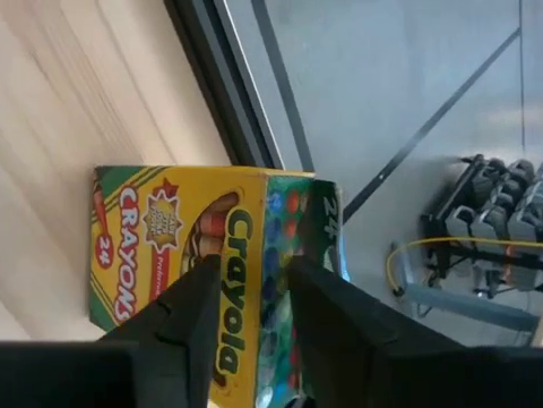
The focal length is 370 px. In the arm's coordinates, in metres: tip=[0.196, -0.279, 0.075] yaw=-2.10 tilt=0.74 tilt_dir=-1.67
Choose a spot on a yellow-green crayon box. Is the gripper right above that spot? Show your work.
Yellow-green crayon box: pixel (244, 234)
Going straight down, the gripper lands at: (261, 269)
Offset right in the image ≈ -0.010 m
Offset up in the image ≈ 0.011 m
Image right, in the arm's axes = (cos(yaw), sin(yaw)) = (cos(-2.10), sin(-2.10)) = (-0.505, -0.863)
Image up, in the arm's axes = (-sin(yaw), cos(yaw)) = (0.863, -0.505)
Move = offset right × image right + offset up × image up = -0.010 × (-0.505, -0.863) + 0.011 × (0.863, -0.505) = (0.015, 0.003) m
Goal = tip + move = (0.196, -0.279) + (0.015, 0.003) = (0.211, -0.276) m
Length of the move = √(0.015² + 0.003²) = 0.015 m
Lined up (within 0.02 m)? 0.015 < 0.02, so yes
